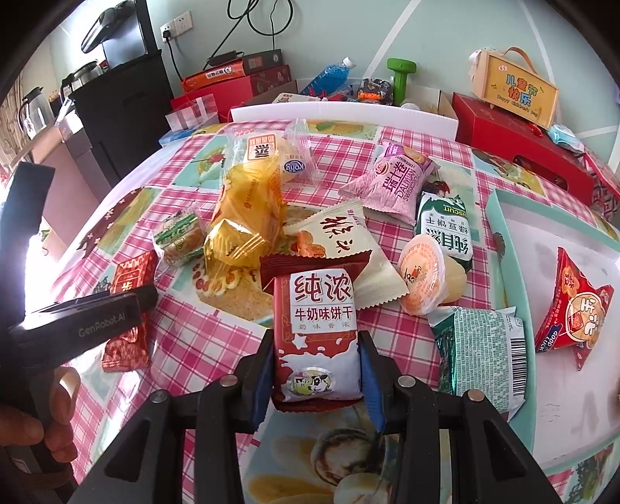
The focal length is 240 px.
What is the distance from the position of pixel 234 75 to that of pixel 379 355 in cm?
62.7

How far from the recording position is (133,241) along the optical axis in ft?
0.715

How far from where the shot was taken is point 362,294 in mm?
144

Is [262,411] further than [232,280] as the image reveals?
No

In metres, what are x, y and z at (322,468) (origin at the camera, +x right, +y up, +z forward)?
(0.004, -0.103, 0.095)

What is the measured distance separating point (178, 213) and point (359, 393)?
8.16 inches

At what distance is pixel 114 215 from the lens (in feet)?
0.842

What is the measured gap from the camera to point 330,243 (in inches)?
6.04

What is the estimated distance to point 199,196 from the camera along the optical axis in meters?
0.240

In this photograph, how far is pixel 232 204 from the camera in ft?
0.488

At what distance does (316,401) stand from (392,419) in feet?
0.153

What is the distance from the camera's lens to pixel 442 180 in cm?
21.4

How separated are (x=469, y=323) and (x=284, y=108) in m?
0.405

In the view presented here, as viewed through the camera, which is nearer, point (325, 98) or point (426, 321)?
point (426, 321)

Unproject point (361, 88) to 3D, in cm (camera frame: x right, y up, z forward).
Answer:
(11.2, 44.2, 43.6)

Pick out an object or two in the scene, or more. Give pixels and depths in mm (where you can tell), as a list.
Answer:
- jelly cup [426,275]: 123 mm
- yellow bread pack [248,209]: 153 mm
- brown-and-white milk biscuit packet [318,333]: 105 mm
- black cabinet [124,116]
- red triangular snack [577,310]
- red packet [130,279]: 167 mm

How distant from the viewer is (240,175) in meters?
0.161

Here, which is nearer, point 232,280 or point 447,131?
point 232,280
